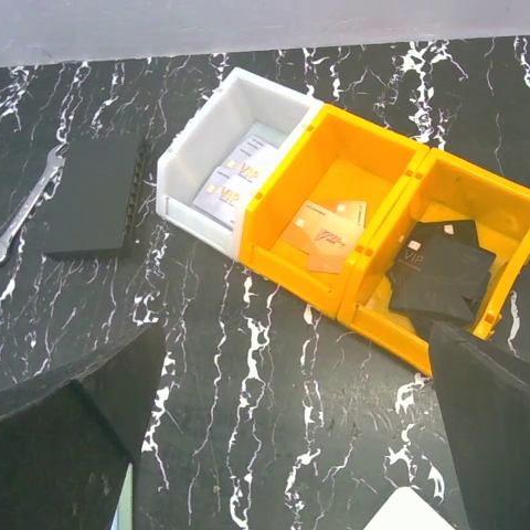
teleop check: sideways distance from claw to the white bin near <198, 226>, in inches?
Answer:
4.2 inches to the left
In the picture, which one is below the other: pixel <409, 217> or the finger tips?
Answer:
the finger tips
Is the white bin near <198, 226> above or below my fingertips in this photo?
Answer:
above
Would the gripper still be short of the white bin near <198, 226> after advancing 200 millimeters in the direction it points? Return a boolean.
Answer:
true
